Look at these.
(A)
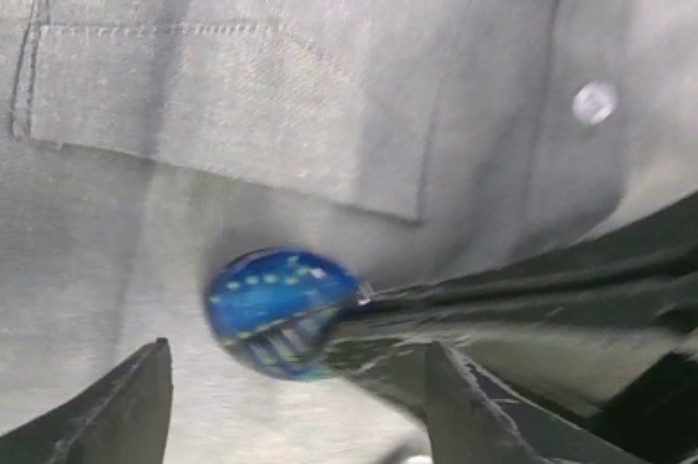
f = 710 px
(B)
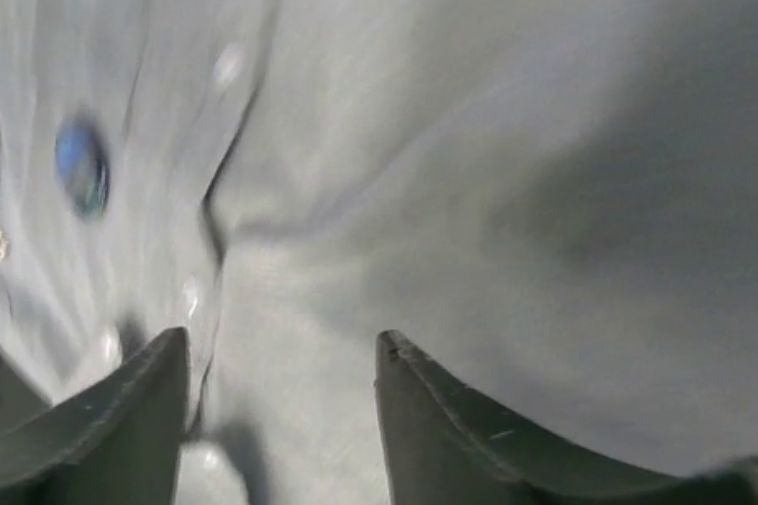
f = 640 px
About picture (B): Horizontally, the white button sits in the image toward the left.
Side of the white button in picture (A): right.
